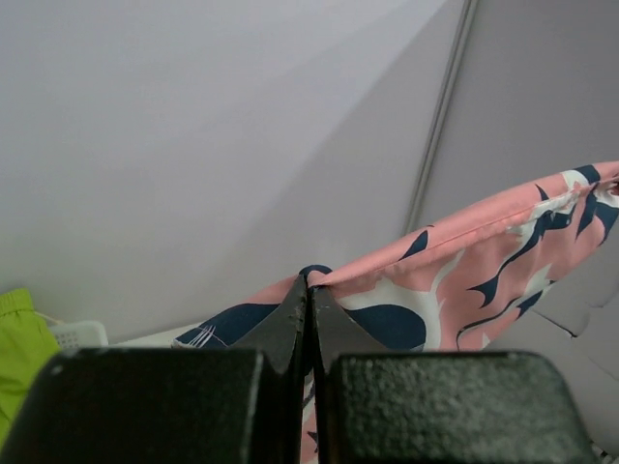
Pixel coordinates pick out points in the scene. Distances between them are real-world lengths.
Tell me the distance between point column 117, row 297 and point column 556, row 327.
100.6 cm

the depth at point column 333, row 212?
102.8 cm

In this picture, how far from the camera is point column 117, row 297?
81.4 cm

How far does the camera sit from point column 512, row 169?
91.5 cm

Say the depth of point column 240, row 154.
80.0 cm

